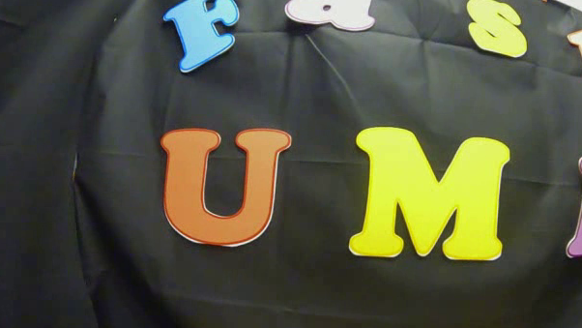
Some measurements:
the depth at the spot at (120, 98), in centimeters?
48.5 cm
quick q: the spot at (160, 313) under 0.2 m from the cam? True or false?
false
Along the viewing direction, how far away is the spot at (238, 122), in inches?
17.9 in
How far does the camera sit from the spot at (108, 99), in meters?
0.485 m
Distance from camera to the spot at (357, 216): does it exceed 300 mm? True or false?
true
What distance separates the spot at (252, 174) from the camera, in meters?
0.441 m
